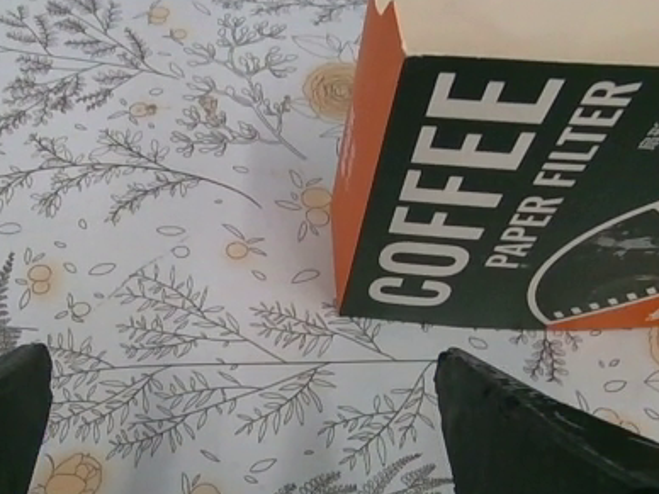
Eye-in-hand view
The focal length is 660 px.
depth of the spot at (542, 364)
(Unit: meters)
Approximately 0.252m.
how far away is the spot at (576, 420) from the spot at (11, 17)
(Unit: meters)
Approximately 0.334m.
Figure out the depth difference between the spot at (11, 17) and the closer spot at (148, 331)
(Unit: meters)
Approximately 0.088m.
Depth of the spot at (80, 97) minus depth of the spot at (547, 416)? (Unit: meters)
Approximately 0.198m.
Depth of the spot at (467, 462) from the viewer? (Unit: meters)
Approximately 0.130m.
